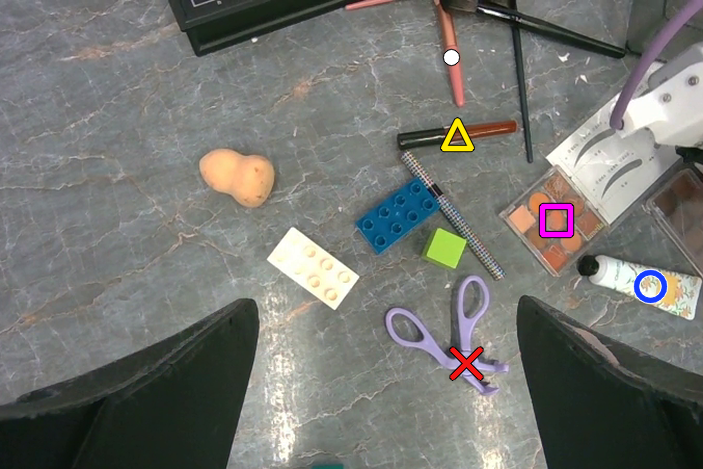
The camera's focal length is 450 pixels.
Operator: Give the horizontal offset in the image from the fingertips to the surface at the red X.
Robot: 0.061 m right
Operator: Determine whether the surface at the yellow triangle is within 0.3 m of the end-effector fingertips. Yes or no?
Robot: yes
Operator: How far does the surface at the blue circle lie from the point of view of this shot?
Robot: about 0.369 m
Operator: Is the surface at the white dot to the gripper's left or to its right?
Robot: right
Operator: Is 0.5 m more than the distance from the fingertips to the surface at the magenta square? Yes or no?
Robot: yes
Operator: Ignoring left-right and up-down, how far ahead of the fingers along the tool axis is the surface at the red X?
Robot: about 0.071 m
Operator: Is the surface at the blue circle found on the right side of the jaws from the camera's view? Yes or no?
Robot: yes
